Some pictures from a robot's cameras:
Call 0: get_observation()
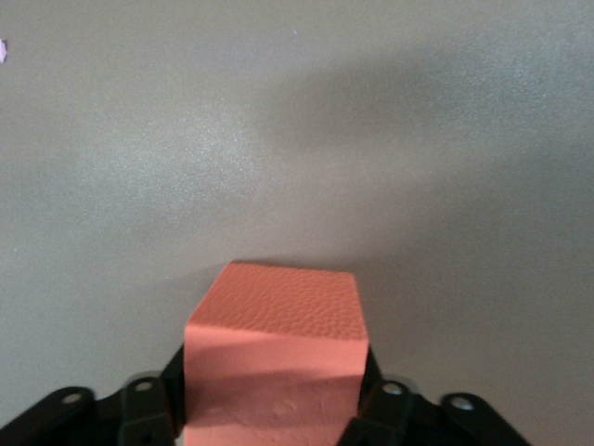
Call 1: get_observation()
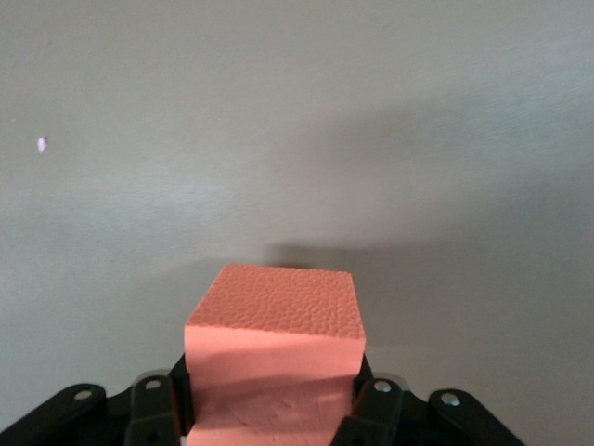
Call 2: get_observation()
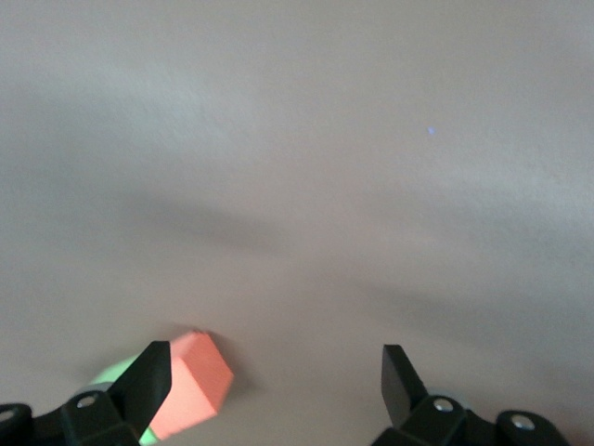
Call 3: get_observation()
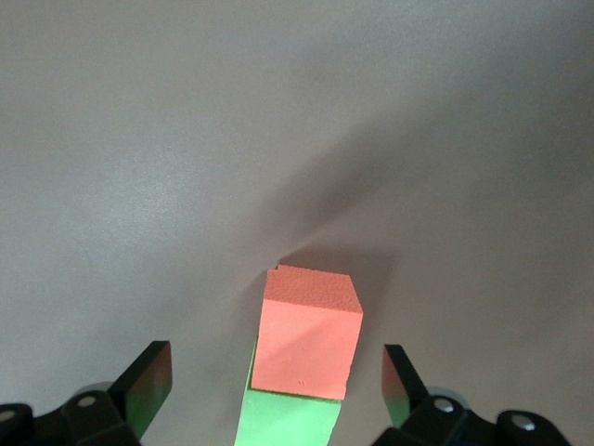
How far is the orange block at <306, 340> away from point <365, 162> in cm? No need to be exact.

Somewhere around 12 cm.

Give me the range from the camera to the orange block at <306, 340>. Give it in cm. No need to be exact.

That's 21 cm.

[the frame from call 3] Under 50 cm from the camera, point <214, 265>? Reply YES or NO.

YES.

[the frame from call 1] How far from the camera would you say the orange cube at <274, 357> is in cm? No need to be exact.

About 12 cm.

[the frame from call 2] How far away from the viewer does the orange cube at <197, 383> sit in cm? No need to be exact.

The orange cube at <197, 383> sits about 31 cm away.

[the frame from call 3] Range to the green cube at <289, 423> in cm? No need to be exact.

Around 23 cm.

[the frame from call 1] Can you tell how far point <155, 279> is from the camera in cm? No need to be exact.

Approximately 22 cm.

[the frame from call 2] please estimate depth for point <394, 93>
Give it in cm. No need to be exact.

Around 30 cm.

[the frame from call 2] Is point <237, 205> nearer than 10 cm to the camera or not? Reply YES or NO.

NO.

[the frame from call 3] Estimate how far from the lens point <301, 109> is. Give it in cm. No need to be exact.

The camera is 23 cm from point <301, 109>.

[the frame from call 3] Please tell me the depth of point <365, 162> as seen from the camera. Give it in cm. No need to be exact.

The camera is 24 cm from point <365, 162>.

